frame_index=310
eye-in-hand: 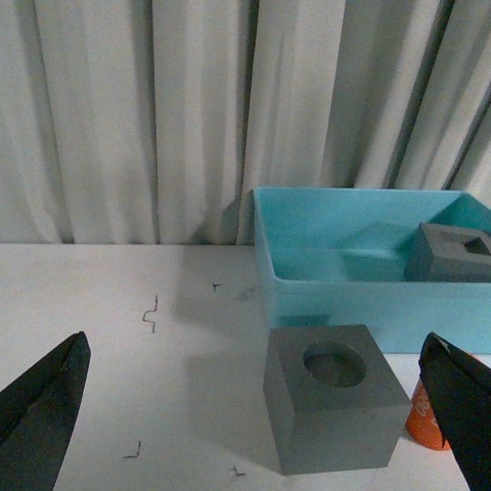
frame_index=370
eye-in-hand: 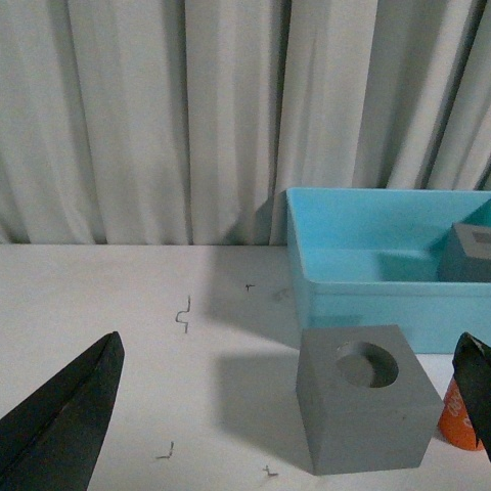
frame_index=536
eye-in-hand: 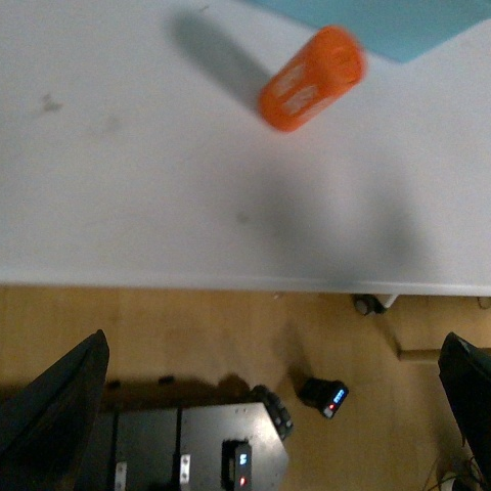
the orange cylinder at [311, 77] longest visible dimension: 9 cm
